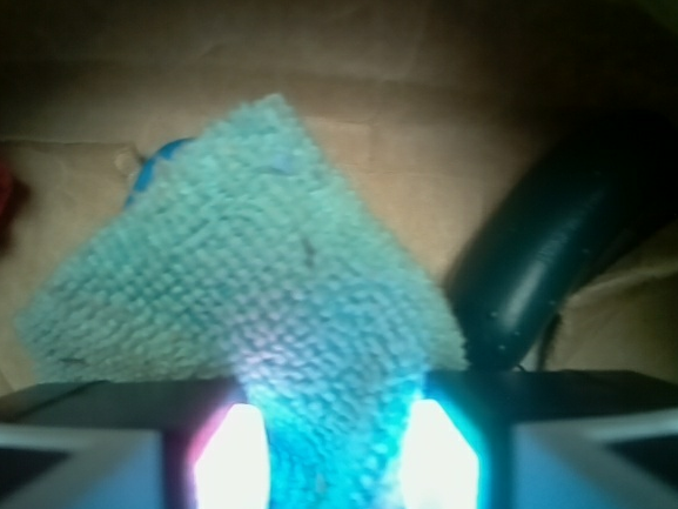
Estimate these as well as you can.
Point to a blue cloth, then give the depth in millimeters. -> x=254, y=297, 77 mm
